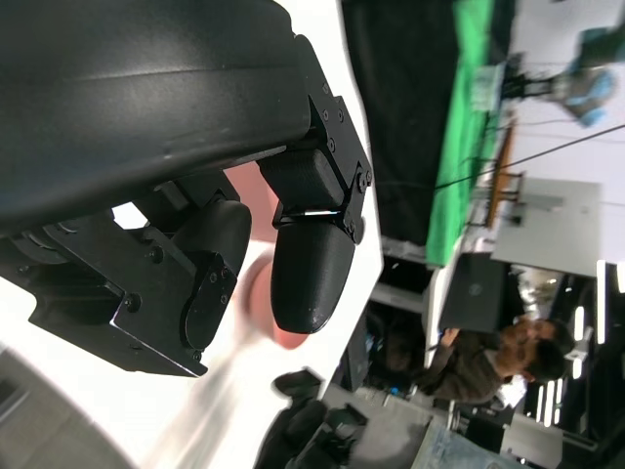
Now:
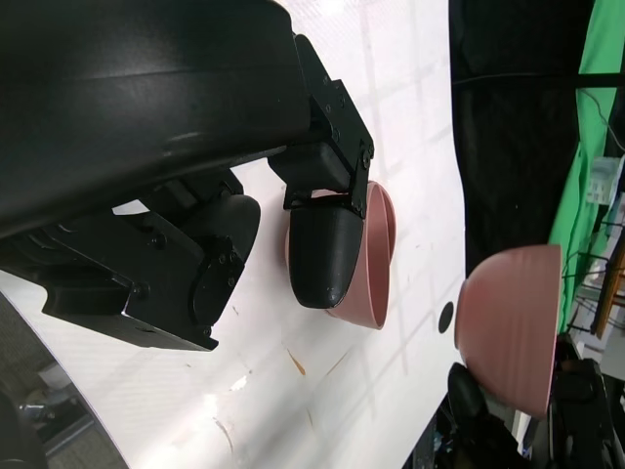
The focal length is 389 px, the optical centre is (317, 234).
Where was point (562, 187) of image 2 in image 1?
[450, 98]
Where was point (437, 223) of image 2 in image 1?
hidden
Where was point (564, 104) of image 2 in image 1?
[446, 17]
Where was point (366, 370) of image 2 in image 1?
hidden
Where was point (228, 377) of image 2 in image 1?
hidden
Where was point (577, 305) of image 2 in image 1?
[473, 204]
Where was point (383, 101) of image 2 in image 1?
hidden
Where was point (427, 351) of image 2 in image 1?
hidden
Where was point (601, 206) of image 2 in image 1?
[486, 113]
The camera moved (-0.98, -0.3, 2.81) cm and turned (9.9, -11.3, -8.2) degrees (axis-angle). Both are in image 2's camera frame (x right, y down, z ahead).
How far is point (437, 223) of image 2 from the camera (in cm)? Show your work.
In image 1: hidden, so can't triangulate
Depth by eye ~ 57.1 cm
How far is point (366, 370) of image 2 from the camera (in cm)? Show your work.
In image 1: hidden, so can't triangulate
Depth by eye ~ 50.3 cm
